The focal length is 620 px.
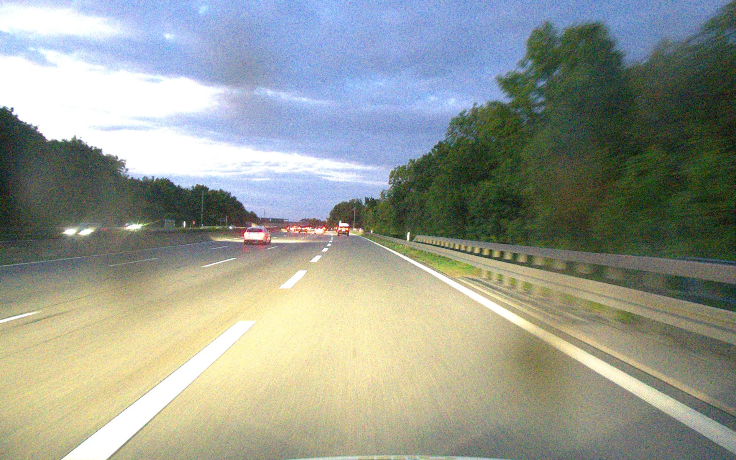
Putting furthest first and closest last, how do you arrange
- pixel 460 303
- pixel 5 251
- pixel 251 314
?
pixel 5 251 → pixel 460 303 → pixel 251 314

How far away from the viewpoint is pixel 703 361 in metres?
6.87

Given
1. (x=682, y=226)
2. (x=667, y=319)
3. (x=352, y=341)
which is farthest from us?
(x=682, y=226)

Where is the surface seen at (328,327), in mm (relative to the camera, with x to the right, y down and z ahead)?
(-706, 1486, 9574)

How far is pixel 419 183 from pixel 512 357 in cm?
5018

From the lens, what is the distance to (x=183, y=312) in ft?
36.5

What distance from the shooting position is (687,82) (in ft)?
61.2

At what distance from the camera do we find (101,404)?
17.6 ft

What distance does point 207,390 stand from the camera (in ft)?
19.3

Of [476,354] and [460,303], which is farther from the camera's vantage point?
[460,303]

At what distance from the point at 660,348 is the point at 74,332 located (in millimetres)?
7977

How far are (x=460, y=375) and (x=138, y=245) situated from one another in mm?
36024

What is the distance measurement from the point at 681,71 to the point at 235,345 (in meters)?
14.9

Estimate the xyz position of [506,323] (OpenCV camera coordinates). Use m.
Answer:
(2.18, 1.53, 10.17)

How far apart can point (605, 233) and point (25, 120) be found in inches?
2843

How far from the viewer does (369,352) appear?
7709 millimetres

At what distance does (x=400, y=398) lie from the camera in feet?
18.5

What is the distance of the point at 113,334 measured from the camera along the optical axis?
29.1 ft

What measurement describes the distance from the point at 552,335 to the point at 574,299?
3.72 m

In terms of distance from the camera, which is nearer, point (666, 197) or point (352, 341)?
point (352, 341)

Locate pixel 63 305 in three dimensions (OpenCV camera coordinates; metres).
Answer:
(-6.07, 1.47, 12.09)

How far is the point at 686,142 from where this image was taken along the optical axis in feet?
56.7

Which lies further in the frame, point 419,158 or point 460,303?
point 419,158
